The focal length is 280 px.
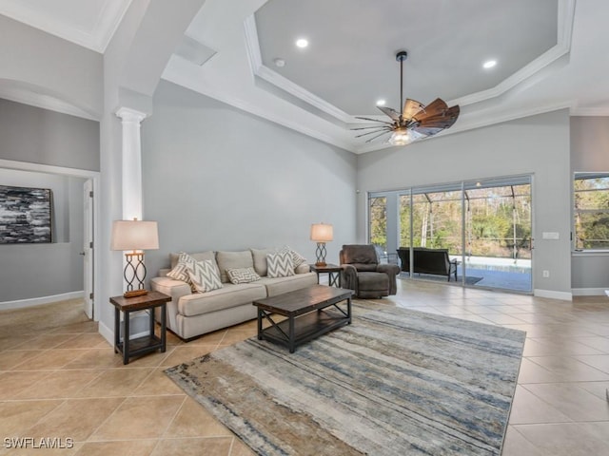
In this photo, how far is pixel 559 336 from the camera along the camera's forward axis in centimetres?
324

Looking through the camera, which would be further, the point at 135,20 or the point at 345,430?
the point at 135,20

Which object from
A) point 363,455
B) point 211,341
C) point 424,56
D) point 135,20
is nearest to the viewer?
point 363,455

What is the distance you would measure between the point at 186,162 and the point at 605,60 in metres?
5.77

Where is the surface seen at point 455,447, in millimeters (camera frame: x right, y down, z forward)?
(873, 1275, 1624)

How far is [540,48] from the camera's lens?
3.72 metres

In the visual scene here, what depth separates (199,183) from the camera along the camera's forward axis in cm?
430

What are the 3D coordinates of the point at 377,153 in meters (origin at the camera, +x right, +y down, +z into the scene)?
(1.91, -1.96, 7.35)

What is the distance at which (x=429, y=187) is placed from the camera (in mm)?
6570

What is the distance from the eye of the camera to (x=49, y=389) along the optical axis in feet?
7.42

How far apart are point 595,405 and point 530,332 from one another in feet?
5.00

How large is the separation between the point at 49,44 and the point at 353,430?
14.2 ft

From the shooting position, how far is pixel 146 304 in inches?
106

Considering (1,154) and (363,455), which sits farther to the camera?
(1,154)

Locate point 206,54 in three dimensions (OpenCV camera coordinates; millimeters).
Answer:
(-1229, -2168, 3502)

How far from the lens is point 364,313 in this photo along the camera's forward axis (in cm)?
421

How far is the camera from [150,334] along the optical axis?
310cm

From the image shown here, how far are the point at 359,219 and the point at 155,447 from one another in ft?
22.0

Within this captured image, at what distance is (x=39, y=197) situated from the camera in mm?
4816

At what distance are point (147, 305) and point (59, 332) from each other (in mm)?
1804

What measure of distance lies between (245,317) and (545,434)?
3019 mm

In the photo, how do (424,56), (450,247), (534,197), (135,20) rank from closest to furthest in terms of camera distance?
(135,20) → (424,56) → (534,197) → (450,247)

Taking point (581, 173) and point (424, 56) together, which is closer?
point (424, 56)
